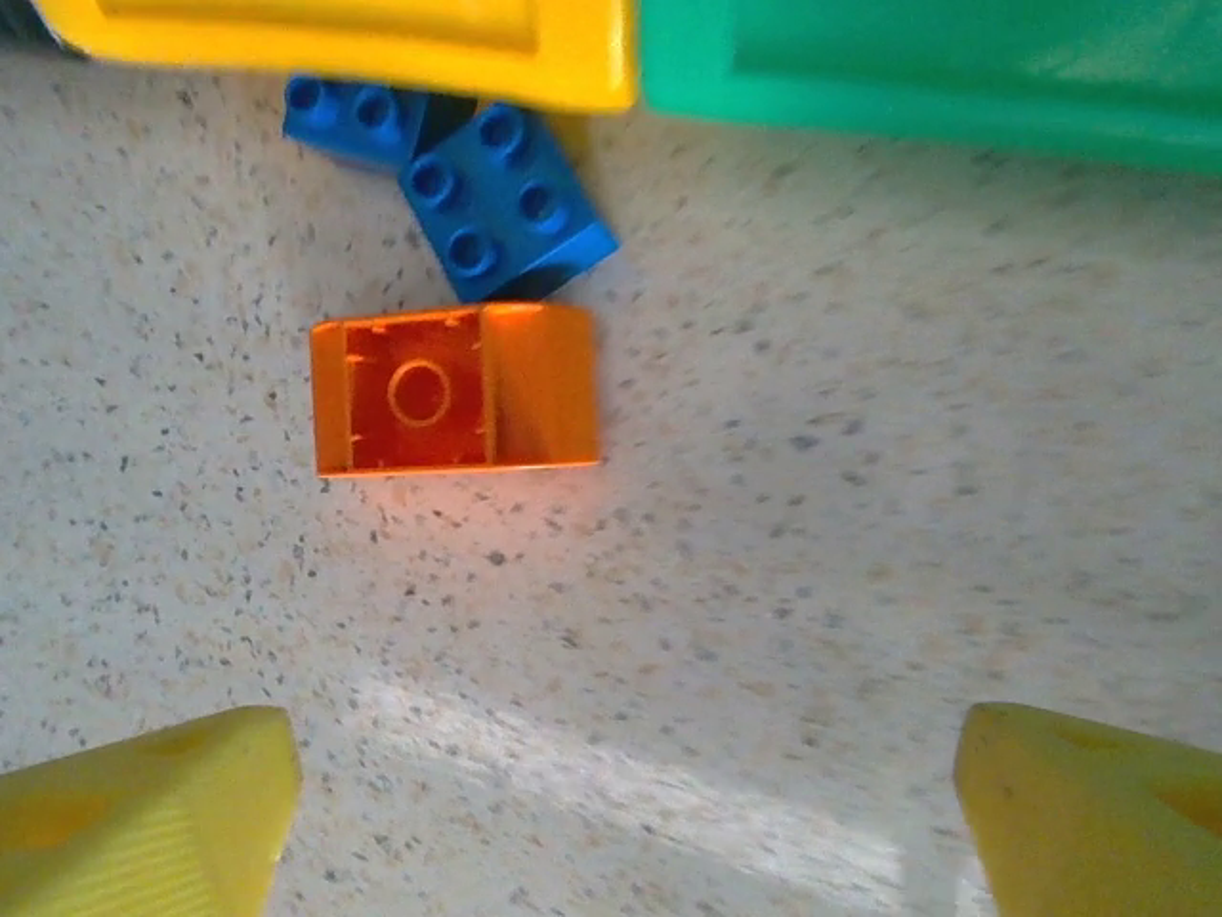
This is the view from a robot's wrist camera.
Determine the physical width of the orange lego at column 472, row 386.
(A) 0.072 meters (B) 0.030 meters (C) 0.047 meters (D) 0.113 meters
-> (B) 0.030 meters
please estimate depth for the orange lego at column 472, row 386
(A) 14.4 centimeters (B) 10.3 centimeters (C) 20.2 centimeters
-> (A) 14.4 centimeters
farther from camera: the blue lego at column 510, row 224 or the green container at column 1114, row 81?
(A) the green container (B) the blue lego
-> (B) the blue lego
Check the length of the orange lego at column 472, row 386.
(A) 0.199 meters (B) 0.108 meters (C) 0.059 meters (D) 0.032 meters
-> (C) 0.059 meters
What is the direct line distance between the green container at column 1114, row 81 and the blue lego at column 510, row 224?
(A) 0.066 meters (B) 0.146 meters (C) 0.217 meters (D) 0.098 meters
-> (D) 0.098 meters
